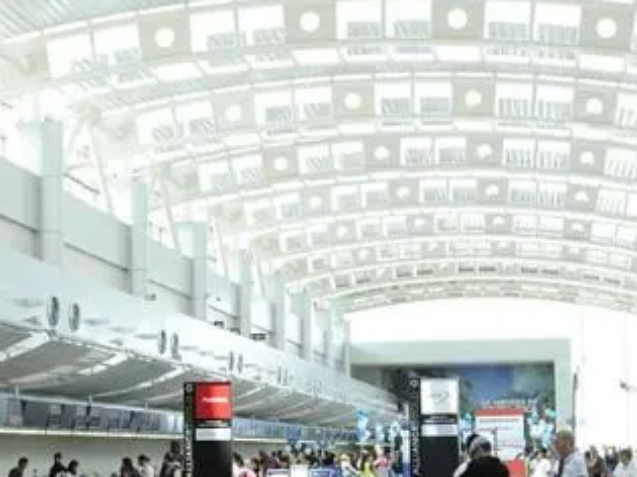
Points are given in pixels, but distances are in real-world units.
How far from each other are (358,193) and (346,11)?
2310 cm

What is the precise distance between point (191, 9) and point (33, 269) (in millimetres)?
5629

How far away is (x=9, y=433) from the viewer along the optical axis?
1519 inches

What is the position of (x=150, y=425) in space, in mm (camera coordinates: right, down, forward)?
(-4106, 4578, 45061)

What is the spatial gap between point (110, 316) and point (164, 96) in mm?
5113

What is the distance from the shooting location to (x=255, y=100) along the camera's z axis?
43674mm

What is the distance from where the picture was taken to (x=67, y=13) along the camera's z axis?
3314 cm

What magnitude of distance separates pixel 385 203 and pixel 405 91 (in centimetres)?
1627

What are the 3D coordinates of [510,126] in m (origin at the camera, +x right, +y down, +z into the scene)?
(4.83, -2.82, 46.36)

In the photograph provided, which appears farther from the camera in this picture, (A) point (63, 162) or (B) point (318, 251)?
(B) point (318, 251)

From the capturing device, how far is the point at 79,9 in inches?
1307

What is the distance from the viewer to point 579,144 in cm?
5023

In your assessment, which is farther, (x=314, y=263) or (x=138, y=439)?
(x=314, y=263)

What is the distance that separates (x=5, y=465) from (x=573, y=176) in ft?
66.8

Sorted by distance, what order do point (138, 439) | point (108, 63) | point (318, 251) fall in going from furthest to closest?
point (318, 251)
point (138, 439)
point (108, 63)

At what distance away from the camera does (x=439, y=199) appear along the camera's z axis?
194ft

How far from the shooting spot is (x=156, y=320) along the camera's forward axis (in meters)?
42.3

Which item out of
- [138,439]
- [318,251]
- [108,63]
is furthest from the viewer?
[318,251]

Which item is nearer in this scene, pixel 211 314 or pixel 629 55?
pixel 629 55

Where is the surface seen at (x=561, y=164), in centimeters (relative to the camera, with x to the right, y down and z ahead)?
(692, -210, 5250)

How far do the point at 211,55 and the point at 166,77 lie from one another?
3.94m

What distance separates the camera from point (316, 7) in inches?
1376

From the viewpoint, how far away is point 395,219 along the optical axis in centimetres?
6575
